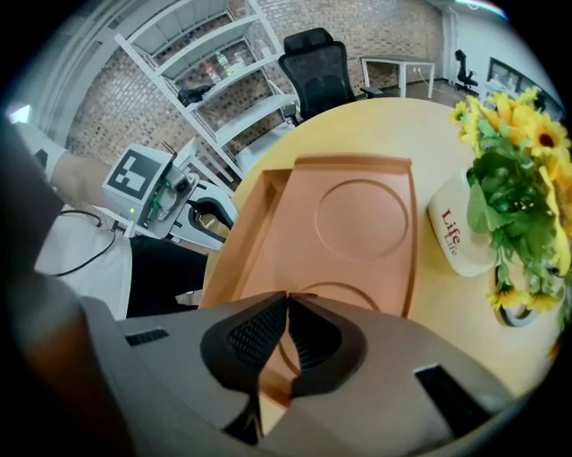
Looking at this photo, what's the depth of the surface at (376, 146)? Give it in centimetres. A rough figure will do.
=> 20 centimetres
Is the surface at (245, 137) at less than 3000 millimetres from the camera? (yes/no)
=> yes
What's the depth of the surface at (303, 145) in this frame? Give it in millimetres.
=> 274 millimetres
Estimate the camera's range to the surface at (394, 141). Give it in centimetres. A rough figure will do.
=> 19 centimetres
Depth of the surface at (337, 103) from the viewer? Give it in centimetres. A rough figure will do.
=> 76 centimetres
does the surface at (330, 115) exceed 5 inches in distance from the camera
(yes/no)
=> yes
